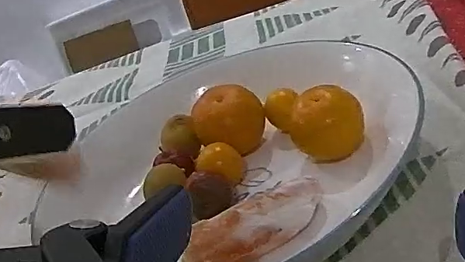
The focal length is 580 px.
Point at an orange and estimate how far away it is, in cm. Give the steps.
Position in the image: (326, 124)
Opposite edges: (298, 94), (355, 151)
Size in pixels = √((355 − 298)² + (151 − 94)²) = 81 px
True size ≈ 4.0 cm
Depth = focal length × true size / size in pixels = 580 × 4.0 / 81 = 28.6 cm
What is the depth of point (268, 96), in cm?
32.6
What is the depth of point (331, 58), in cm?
33.4
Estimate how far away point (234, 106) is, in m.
0.312
